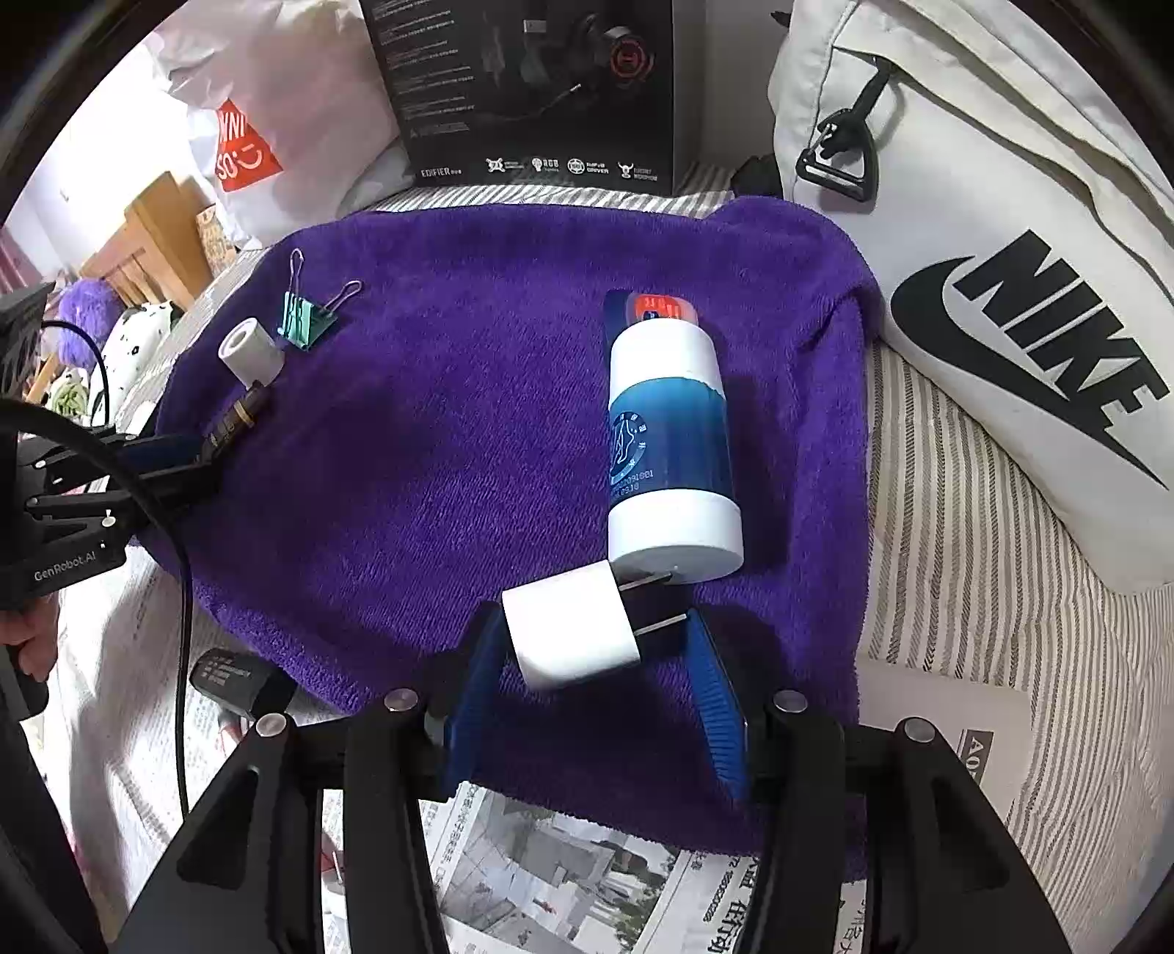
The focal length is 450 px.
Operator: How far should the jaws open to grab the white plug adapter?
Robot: 1.0 in
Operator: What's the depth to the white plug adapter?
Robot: 4.0 in
